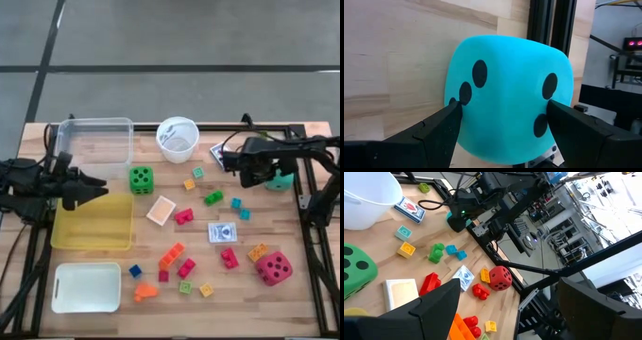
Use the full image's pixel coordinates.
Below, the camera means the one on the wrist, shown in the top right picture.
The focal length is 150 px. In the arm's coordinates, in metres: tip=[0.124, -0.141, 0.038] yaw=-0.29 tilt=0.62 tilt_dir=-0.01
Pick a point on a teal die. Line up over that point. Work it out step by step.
Teal die: at (510, 101)
Spot straight below the gripper: (506, 108)
Error right in the picture ≈ -0.013 m, after correcting for the viewing angle (in raw pixels, the point is right of the landing spot)
Error up in the picture ≈ 0.014 m
Picture right, in the arm's axes = (cos(yaw), sin(yaw)) = (cos(-0.29), sin(-0.29)) = (0.958, -0.286)
Picture up, in the arm's axes = (-sin(yaw), cos(yaw)) = (0.286, 0.958)
Move = error right × picture right + error up × picture up = -0.013 × (0.958, -0.286) + 0.014 × (0.286, 0.958) = (-0.008, 0.017) m
Goal = tip + move = (0.124, -0.141) + (-0.008, 0.017) = (0.116, -0.124) m
Length of the move = √((-0.008)² + 0.017²) = 0.019 m
Lined up to begin with (within 0.02 m)? 0.019 < 0.02, so yes
